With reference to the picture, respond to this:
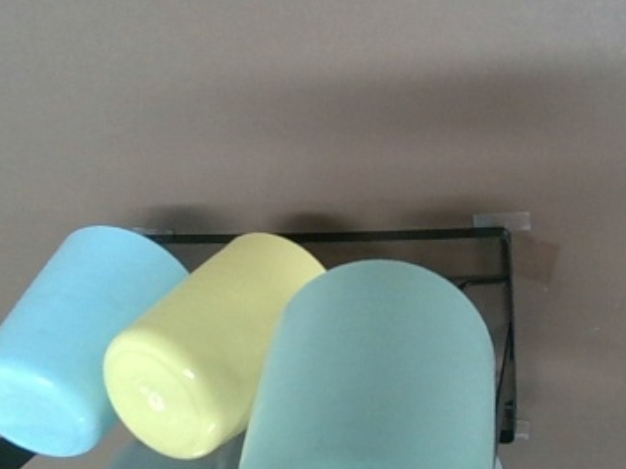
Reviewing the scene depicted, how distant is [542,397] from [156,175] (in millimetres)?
261

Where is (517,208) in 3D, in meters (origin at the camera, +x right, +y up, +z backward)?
(0.108, 0.014, -0.353)

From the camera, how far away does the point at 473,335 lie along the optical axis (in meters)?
0.184

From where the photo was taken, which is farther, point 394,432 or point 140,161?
point 140,161

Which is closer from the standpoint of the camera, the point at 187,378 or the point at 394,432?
the point at 394,432

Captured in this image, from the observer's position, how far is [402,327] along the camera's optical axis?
0.171m

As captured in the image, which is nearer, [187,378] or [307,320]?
[307,320]

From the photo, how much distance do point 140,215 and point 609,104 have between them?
0.899 ft

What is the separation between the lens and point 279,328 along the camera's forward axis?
0.624ft

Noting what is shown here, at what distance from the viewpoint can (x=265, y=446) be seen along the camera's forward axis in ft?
0.468

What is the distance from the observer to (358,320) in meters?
0.173

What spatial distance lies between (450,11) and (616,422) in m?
0.247

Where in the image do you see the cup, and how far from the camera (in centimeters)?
(362, 431), 13.6 centimeters

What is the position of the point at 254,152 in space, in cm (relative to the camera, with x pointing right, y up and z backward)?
(-3.1, 4.5, -39.1)

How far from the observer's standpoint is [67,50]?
1.336 ft

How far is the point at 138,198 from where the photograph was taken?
0.424 metres

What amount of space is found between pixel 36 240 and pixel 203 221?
0.119m

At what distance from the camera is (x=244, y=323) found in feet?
0.867
